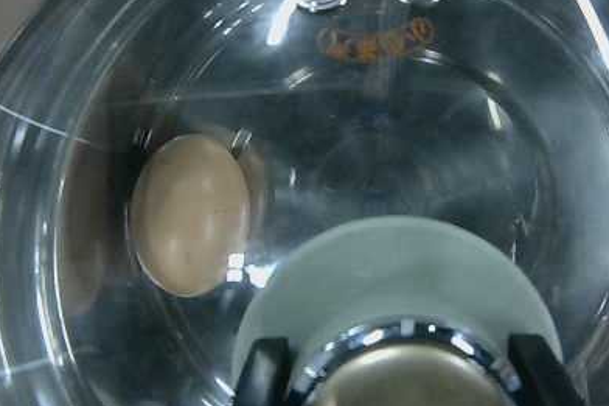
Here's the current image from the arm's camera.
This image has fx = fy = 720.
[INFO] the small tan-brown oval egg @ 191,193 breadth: 0.04 meters
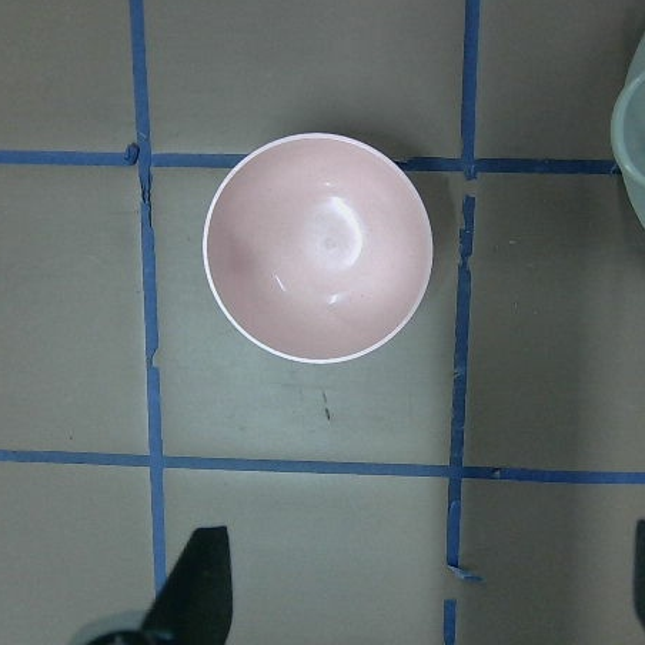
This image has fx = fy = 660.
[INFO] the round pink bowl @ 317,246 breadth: 0.15 meters
